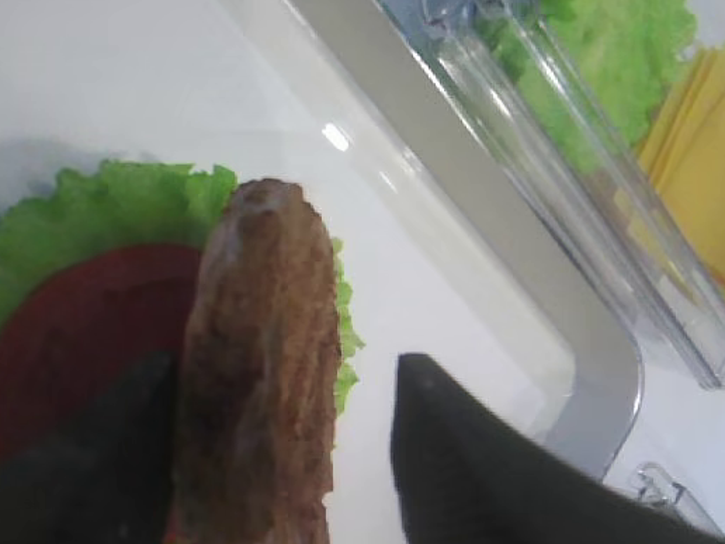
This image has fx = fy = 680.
Is the separation between the brown patty and the tool tip below 0.7 centimeters?
Nope.
